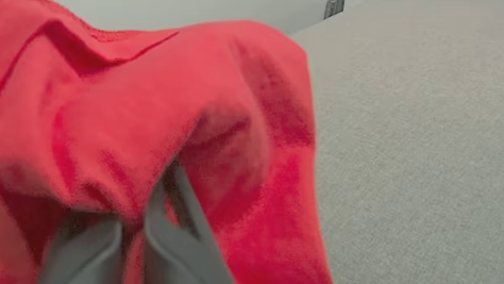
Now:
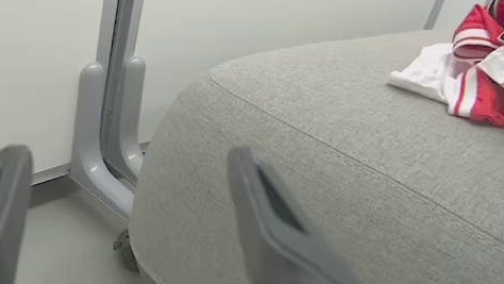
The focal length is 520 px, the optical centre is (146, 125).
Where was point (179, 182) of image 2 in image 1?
hidden
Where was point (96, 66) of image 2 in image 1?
hidden
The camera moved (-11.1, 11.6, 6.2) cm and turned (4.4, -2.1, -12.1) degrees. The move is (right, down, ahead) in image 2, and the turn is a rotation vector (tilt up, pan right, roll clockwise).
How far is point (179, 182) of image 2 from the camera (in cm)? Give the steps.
Match in image 1: hidden, so can't triangulate
Depth ≈ 49.7 cm
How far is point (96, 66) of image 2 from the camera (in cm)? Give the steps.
Match in image 1: hidden, so can't triangulate
Depth ≈ 73.0 cm
